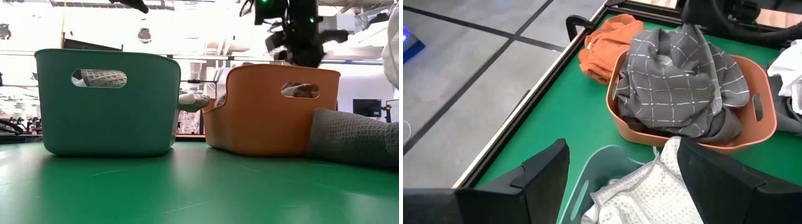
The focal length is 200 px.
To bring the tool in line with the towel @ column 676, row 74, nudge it right.
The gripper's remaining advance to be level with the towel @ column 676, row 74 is 276mm.
